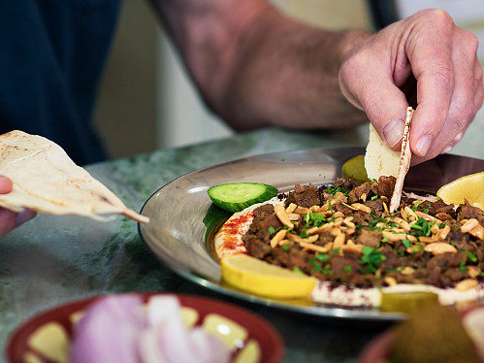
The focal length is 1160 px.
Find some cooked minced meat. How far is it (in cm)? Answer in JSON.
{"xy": [376, 237], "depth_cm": 71.7}
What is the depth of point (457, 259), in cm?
68.8
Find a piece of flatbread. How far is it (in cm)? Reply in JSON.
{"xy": [403, 162], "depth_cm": 79.3}
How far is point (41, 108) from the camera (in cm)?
106.9
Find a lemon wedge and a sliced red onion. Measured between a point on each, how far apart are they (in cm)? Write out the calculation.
Lemon wedge: pixel (265, 278), depth ≈ 64.8 cm
Sliced red onion: pixel (110, 349), depth ≈ 55.0 cm
Offset across the image ≈ 7.4 cm
Depth offset = 64.8 - 55.0 = 9.8 cm
Distance = sqrt(offset across the image^2 + depth offset^2) = sqrt(7.4^2 + 9.8^2) = 12.3 cm
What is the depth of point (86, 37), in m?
1.15
